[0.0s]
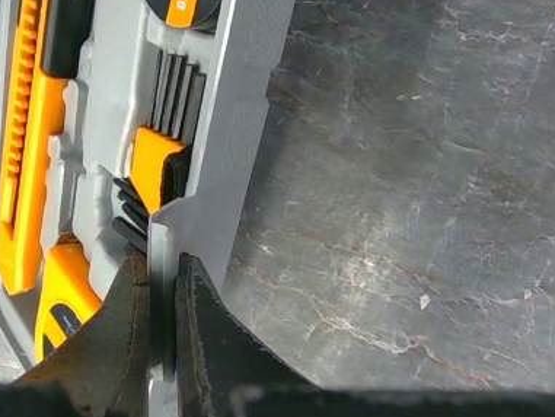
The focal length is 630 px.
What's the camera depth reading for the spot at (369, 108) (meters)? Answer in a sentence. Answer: From where the picture was taken, the spot at (369, 108) is about 0.219 metres away.
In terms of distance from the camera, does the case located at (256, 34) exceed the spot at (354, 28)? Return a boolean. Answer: False
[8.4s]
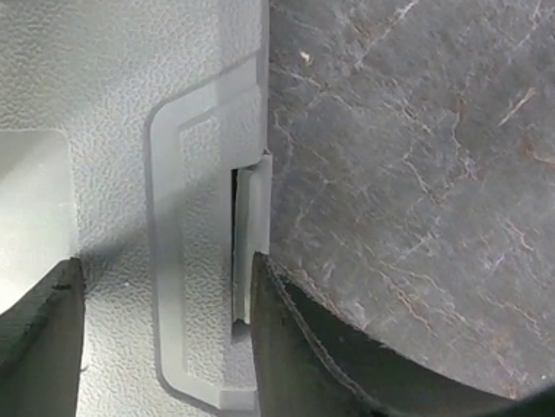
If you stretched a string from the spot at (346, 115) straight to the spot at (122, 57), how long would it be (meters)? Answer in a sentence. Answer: The straight-line distance between the spot at (346, 115) and the spot at (122, 57) is 0.078 metres.
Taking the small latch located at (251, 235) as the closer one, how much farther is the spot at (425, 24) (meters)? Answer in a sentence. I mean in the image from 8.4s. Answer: The spot at (425, 24) sits deeper in the scene than the small latch located at (251, 235), by 0.026 metres.
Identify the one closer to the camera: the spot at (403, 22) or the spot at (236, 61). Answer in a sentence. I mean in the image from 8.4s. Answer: Between the spot at (403, 22) and the spot at (236, 61), the one that comes first in depth is the spot at (236, 61).
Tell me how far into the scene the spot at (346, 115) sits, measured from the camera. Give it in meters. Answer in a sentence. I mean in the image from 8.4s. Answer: Relative to the camera, the spot at (346, 115) sits at a depth of 0.185 metres.
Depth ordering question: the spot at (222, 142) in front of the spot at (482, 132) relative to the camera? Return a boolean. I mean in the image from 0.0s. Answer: True
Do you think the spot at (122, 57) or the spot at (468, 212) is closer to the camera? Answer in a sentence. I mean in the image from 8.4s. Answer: Measured from the camera, the closer of the spot at (122, 57) and the spot at (468, 212) is the spot at (122, 57).
